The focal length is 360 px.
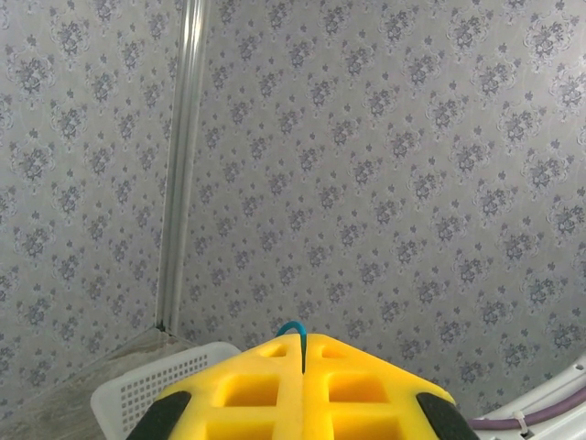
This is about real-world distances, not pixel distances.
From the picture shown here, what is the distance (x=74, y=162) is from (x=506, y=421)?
685 mm

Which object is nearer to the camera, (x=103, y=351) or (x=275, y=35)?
(x=275, y=35)

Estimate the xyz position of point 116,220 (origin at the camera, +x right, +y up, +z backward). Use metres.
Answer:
(-0.367, 0.000, -0.725)

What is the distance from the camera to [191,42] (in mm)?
753

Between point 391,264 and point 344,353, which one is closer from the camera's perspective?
point 344,353

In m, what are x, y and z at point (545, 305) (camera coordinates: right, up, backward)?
(0.429, -0.147, -0.615)

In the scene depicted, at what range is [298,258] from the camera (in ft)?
2.559

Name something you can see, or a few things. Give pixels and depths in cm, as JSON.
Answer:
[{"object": "wall", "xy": [412, 183], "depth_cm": 66.1}, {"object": "white basket", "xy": [137, 394], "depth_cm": 60.1}]

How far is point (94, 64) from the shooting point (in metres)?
0.595

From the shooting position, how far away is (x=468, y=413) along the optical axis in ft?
2.307

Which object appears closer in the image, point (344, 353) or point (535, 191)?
point (344, 353)

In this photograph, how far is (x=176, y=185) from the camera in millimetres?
835

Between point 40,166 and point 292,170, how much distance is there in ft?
1.432

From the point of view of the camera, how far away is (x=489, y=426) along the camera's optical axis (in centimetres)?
27.1

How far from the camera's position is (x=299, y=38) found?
0.687m

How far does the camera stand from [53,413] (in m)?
0.621

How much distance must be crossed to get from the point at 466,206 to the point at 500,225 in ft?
0.211

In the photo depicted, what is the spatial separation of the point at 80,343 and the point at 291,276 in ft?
1.483
